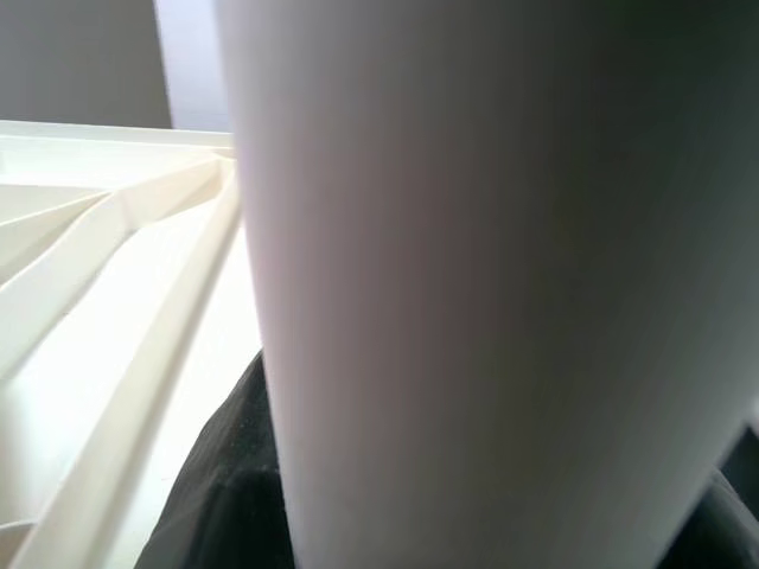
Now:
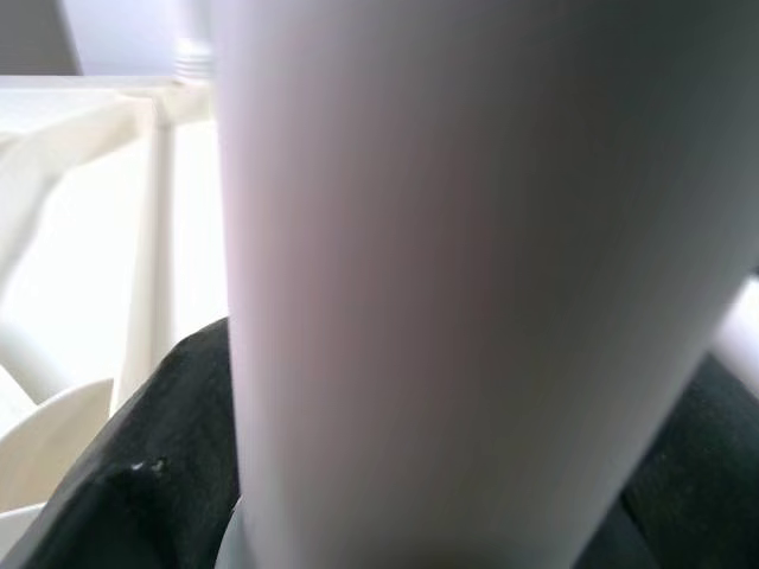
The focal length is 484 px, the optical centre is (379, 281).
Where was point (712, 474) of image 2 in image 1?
out of view
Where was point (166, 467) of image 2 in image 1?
moved
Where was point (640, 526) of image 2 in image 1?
out of view
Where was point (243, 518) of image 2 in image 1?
out of view
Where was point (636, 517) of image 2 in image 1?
out of view
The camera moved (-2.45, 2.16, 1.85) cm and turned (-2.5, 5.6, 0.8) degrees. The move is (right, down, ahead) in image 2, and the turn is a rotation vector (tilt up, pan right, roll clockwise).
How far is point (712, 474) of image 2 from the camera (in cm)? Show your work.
Same point in image 1: out of view, so can't triangulate
Depth by eye ≈ 5.6 cm
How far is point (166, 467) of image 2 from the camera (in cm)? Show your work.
Same point in image 1: it moved, so can't triangulate
Depth by eye ≈ 5.5 cm
